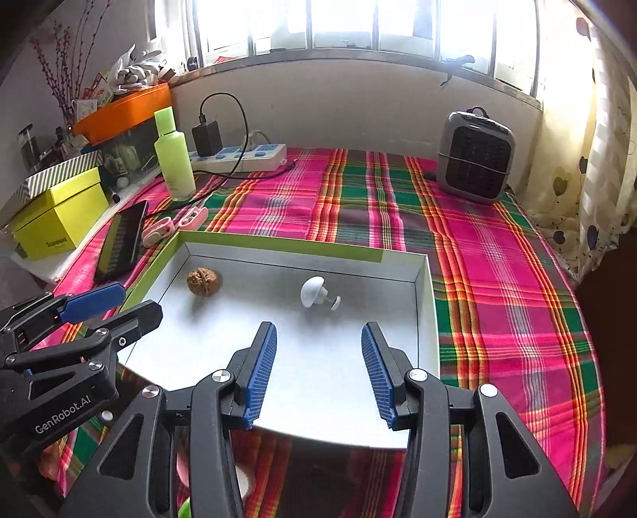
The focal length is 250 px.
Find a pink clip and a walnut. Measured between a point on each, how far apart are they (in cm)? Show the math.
Pink clip: at (162, 229), depth ≈ 27.3 cm
Walnut: at (204, 281), depth ≈ 19.5 cm
Gap across the image ≈ 12.2 cm
Depth gap = 27.3 − 19.5 = 7.8 cm
Straight-line distance = √(gap across the image² + depth gap²) = √(12.2² + 7.8²) = 14.5 cm
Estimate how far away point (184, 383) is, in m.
0.153
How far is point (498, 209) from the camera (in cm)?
31.2
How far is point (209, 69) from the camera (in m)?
0.413
